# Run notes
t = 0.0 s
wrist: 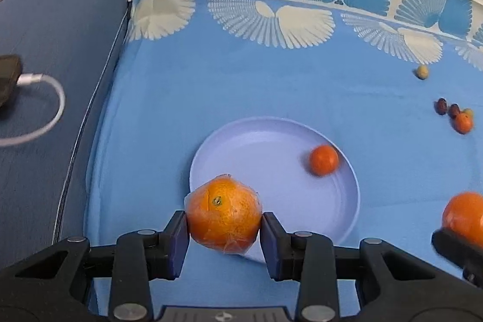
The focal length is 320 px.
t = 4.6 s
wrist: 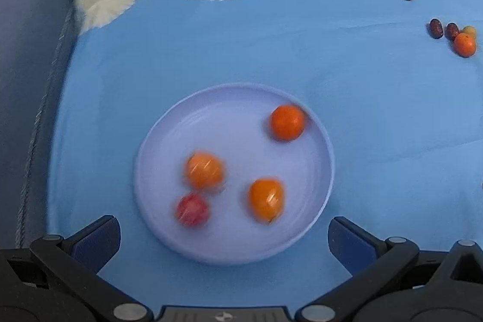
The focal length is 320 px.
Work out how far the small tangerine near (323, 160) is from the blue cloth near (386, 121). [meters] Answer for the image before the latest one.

0.180m

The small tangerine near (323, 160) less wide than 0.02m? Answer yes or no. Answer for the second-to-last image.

no

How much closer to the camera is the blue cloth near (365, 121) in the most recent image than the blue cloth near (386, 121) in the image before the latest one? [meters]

0.128m

